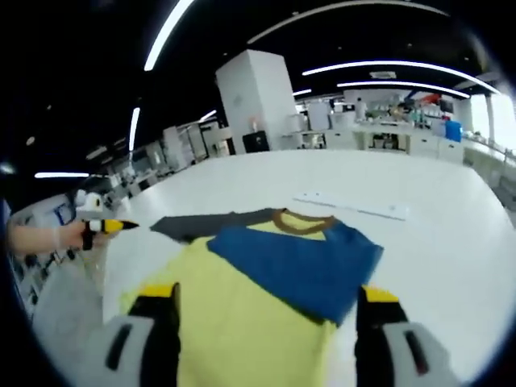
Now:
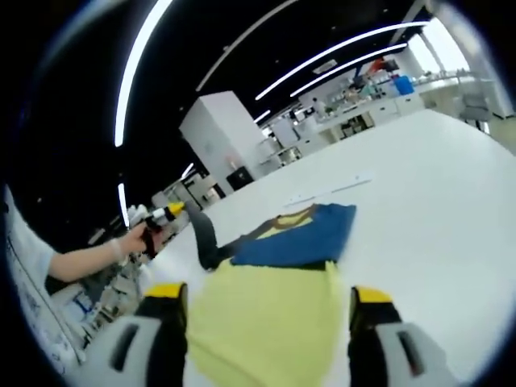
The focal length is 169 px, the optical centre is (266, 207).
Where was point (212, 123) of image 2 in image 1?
[250, 79]
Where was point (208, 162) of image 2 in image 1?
[231, 115]
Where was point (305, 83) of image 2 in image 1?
[357, 80]
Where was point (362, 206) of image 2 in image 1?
[388, 250]
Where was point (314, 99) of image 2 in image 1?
[359, 99]
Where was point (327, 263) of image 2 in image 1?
[328, 322]
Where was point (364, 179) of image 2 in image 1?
[398, 215]
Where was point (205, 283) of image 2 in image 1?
[172, 254]
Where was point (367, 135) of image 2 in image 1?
[407, 161]
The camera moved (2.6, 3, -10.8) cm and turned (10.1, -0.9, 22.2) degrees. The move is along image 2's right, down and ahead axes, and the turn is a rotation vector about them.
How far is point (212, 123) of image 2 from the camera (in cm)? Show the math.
Same point in image 1: (250, 79)
Lens distortion: too large to triangulate
Estimated depth ≈ 271.0 cm
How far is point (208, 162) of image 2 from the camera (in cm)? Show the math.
Same point in image 1: (231, 115)
Lens distortion: too large to triangulate
Estimated depth ≈ 328.4 cm
